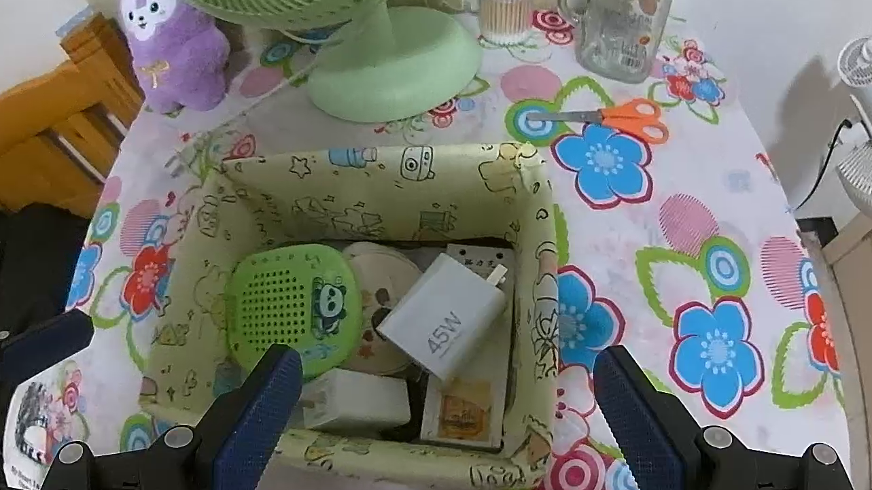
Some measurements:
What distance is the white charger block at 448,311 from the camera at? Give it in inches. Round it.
8 in
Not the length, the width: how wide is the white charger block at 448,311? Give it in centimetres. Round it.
4 cm
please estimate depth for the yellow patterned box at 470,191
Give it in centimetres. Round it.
23 cm
